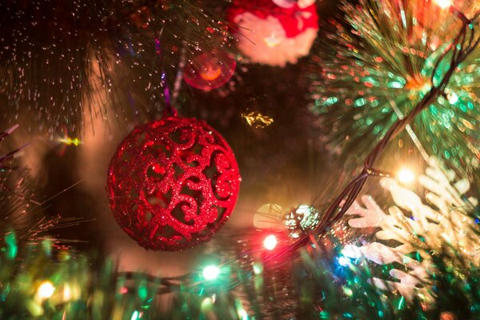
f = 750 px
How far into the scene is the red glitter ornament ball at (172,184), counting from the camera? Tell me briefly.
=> The distance from the camera to the red glitter ornament ball at (172,184) is 14.0 inches.
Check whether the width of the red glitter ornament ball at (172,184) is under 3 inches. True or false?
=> True
